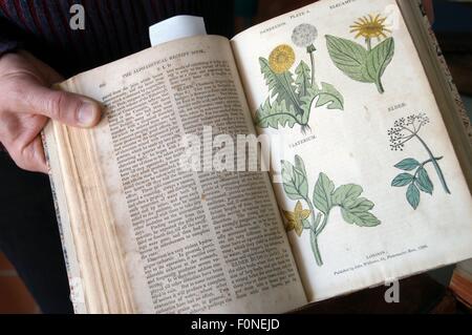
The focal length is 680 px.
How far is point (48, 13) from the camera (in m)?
0.536
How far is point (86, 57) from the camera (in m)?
0.571
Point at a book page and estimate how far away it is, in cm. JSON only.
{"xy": [176, 202], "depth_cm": 49.7}
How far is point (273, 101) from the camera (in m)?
0.524
